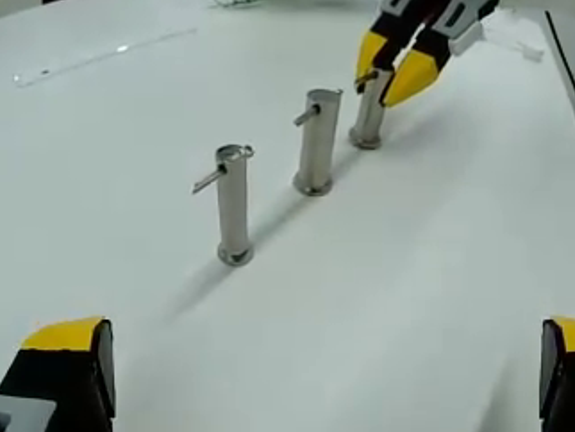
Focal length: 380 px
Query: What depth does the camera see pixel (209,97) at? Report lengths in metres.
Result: I'd estimate 0.34 m.
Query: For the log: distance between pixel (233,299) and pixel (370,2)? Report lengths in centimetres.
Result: Close to 94 cm.
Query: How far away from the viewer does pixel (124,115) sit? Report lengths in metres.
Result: I'd say 0.30 m.
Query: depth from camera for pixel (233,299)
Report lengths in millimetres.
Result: That's 178 mm.
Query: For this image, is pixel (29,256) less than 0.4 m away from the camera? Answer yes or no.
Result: yes
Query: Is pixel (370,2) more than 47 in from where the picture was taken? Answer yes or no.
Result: no
